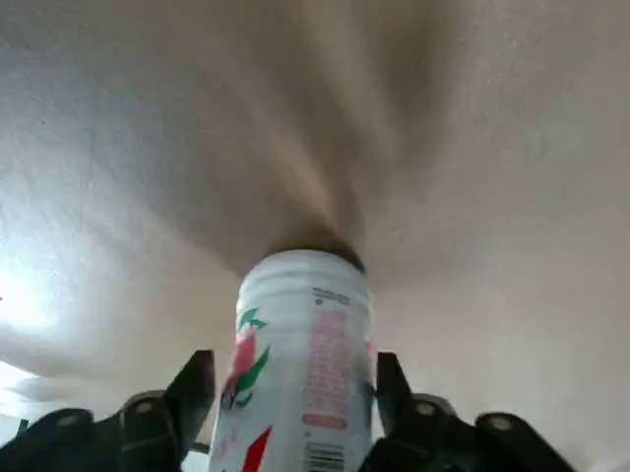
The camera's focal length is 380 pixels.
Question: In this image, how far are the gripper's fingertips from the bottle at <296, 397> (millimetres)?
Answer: Around 30 mm to the bottle at <296, 397>.

